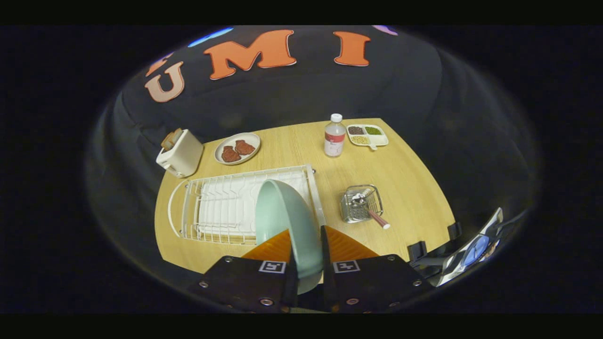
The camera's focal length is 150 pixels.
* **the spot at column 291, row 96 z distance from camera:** 0.540 m.
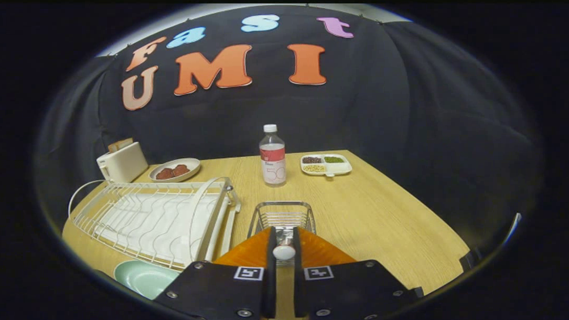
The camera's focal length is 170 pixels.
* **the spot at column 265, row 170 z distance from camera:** 0.410 m.
